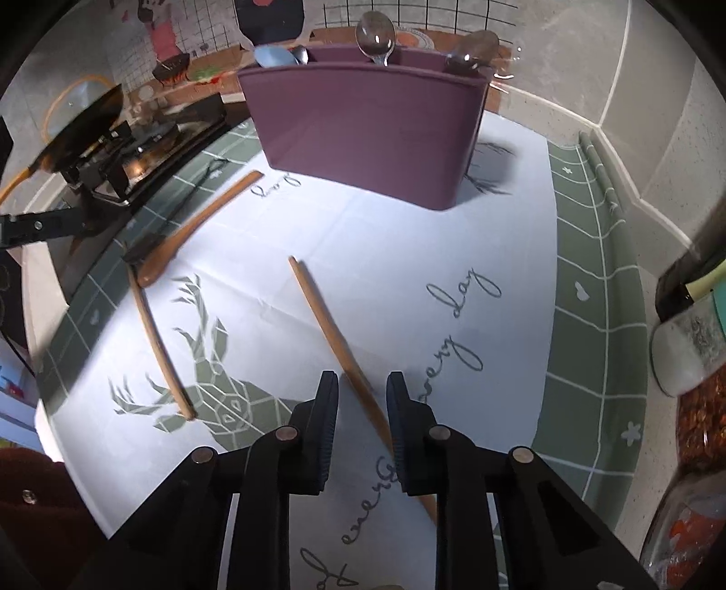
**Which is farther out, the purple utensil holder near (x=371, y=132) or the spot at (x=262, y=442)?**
the purple utensil holder near (x=371, y=132)

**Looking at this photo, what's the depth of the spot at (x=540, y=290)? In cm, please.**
15.8 cm

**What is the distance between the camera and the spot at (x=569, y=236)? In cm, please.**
18.1 cm

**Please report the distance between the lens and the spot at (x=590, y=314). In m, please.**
0.146 m

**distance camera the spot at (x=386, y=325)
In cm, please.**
15.1 cm

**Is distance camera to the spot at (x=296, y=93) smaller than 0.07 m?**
no

